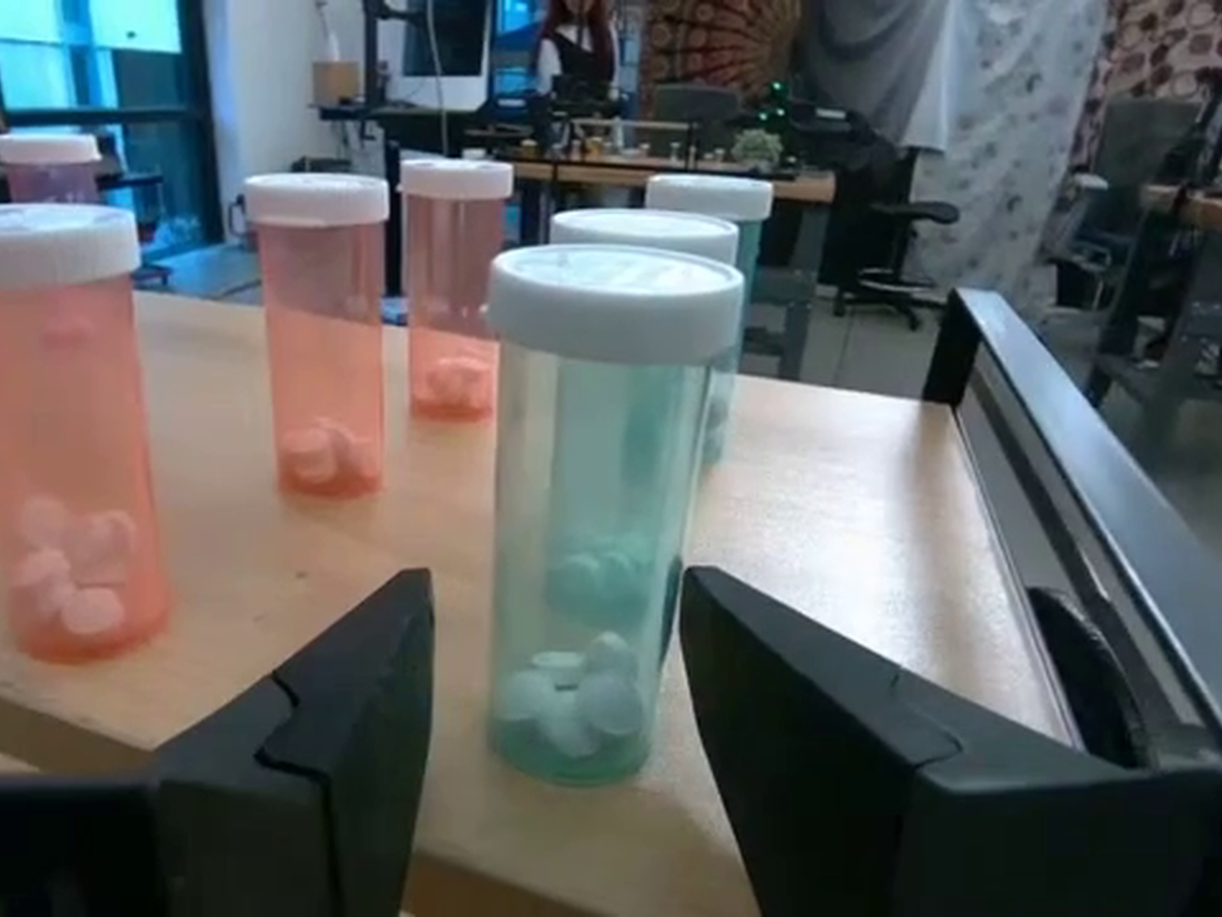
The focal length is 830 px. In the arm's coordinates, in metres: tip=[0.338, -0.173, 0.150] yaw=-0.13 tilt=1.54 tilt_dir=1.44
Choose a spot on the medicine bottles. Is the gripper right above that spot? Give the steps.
Medicine bottles: pixel (609, 505)
Where the gripper would land: (571, 597)
Error right in the image ≈ 0.002 m
Error up in the image ≈ -0.015 m, after correcting for the viewing angle (in raw pixels, the point is above the landing spot)
Image right, in the arm's axes = (cos(yaw), sin(yaw)) = (cos(-0.13), sin(-0.13)) = (0.992, -0.130)
Image up, in the arm's axes = (-sin(yaw), cos(yaw)) = (0.130, 0.992)
Move = error right · image right + error up · image up = 0.002 · (0.992, -0.130) + (-0.015) · (0.130, 0.992) = (0.000, -0.015) m
Goal = tip + move = (0.338, -0.173) + (0.000, -0.015) = (0.338, -0.188) m
Distance to move = √(0.000² + (-0.015)²) = 0.015 m
Lined up (within 0.02 m)? 0.015 < 0.02, so yes
